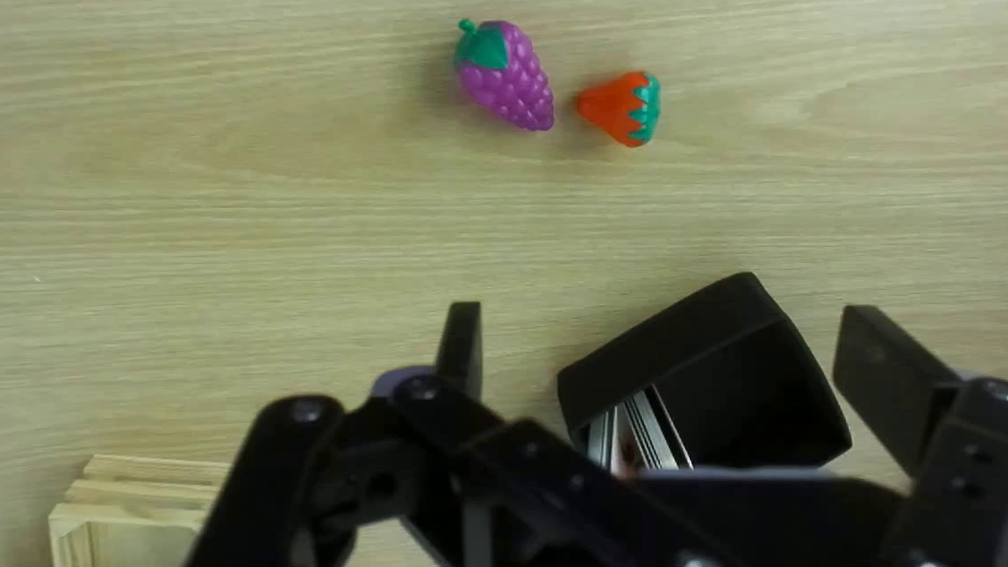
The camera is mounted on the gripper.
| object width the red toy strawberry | 5.3 cm. |
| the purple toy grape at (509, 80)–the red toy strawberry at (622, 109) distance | 7.0 cm. |
